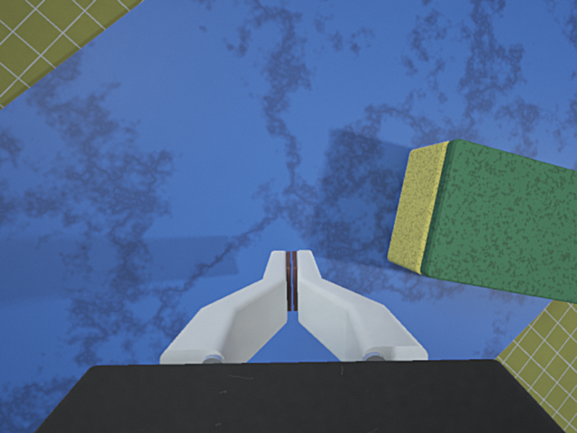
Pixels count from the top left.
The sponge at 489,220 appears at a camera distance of 0.15 m.
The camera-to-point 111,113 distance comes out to 0.15 m.
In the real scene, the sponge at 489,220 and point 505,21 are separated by 0.12 m, point to point.
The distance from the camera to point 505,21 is 0.18 m.
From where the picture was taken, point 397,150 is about 0.18 m away.
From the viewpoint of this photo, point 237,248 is 0.17 m away.
